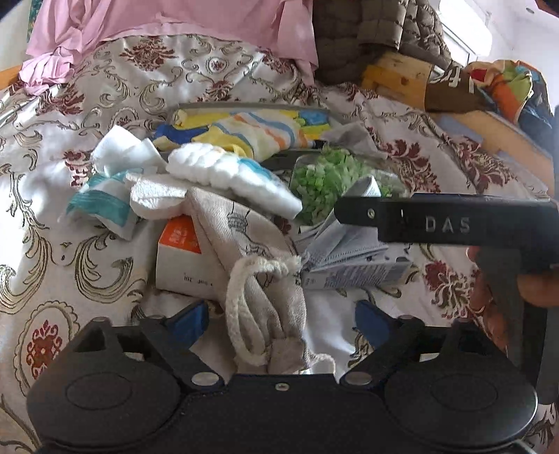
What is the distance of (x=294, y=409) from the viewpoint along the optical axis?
50 mm

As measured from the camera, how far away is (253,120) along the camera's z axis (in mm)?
360

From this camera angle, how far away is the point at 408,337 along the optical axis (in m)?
0.081

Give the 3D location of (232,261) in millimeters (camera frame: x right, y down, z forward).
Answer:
(-29, 11, 150)

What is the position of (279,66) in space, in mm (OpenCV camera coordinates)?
(-10, -509, 636)

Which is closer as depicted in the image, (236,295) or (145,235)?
(236,295)

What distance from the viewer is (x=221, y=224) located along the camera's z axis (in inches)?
6.52

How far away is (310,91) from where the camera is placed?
69.0 cm

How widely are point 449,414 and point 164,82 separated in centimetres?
67.5

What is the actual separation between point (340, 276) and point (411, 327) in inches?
5.84

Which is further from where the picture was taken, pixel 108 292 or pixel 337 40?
pixel 337 40

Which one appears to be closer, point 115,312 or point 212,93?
point 115,312

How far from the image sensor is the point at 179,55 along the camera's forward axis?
524 millimetres

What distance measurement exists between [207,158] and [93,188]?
0.365 ft

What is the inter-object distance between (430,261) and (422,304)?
0.214 feet

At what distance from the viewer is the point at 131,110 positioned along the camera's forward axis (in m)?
0.416

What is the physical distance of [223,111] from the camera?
507mm

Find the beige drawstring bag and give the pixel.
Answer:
[245,251]
